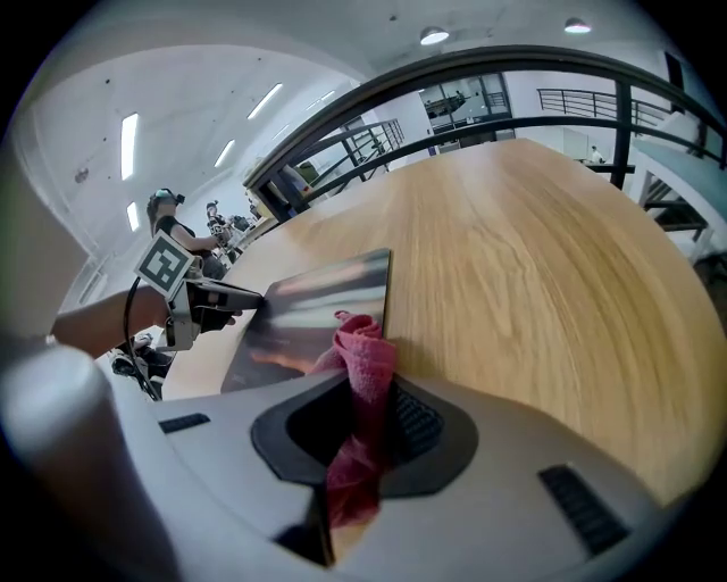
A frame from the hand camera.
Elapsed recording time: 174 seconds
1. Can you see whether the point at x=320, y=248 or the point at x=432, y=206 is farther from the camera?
The point at x=320, y=248
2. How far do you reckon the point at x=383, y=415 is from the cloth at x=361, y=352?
3.9 centimeters
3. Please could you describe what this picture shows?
A fisheye view shows a gripper holding a pink cloth over a wooden table, with a second gripper at a flat, dark, glossy panel, and a person and railings in the background.
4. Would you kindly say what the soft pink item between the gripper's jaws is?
It is a pink cloth, which looks like a small towel or rag.
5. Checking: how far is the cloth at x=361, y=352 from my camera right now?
9.0 centimeters
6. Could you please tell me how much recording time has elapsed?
174 seconds
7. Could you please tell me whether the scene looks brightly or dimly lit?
Brightly lit
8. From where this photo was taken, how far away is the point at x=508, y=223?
14.0 centimeters
